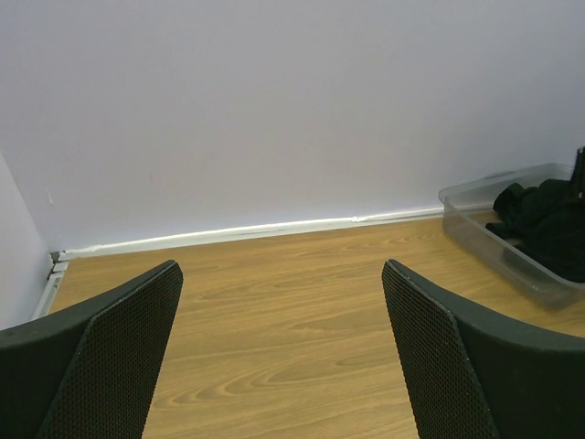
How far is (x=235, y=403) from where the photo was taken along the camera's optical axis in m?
0.44

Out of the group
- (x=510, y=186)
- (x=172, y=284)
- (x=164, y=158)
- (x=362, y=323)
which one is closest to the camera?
(x=172, y=284)

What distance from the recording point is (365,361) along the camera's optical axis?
492 millimetres

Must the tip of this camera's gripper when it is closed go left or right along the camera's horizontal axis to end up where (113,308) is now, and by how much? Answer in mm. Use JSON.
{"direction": "left", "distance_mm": 43}

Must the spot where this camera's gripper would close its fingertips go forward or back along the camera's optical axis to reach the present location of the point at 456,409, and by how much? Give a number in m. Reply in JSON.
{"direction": "back", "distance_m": 0.066}

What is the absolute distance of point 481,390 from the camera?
0.237 feet

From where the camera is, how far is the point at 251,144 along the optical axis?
64.7 cm

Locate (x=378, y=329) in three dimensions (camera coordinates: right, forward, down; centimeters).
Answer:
(12.6, 53.9, 15.9)

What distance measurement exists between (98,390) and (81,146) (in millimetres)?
596

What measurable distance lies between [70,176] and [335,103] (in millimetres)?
473

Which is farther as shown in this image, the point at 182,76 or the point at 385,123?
the point at 385,123

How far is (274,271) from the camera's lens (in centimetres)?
63.8

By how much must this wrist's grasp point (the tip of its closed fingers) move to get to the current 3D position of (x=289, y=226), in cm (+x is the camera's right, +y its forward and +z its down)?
(-0.7, 60.4, -1.3)

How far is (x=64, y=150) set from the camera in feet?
1.88

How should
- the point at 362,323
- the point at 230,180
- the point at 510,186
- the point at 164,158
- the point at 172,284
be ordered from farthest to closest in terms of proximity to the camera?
the point at 510,186 → the point at 230,180 → the point at 164,158 → the point at 362,323 → the point at 172,284

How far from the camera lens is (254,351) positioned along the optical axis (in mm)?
500

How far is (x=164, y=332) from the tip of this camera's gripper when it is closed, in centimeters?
5.2

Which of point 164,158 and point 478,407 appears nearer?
point 478,407

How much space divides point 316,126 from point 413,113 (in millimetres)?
196

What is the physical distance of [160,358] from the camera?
12.8 cm

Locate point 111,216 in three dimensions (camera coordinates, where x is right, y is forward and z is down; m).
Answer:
(-0.338, 0.657, -0.015)

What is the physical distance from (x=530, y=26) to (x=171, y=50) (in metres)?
0.63

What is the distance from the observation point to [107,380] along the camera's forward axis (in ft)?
0.30

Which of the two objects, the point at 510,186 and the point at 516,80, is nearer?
the point at 516,80

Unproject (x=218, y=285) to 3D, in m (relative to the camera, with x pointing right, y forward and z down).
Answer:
(-0.130, 0.603, 0.103)

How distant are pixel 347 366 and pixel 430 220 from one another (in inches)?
16.93

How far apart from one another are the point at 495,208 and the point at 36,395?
895 mm
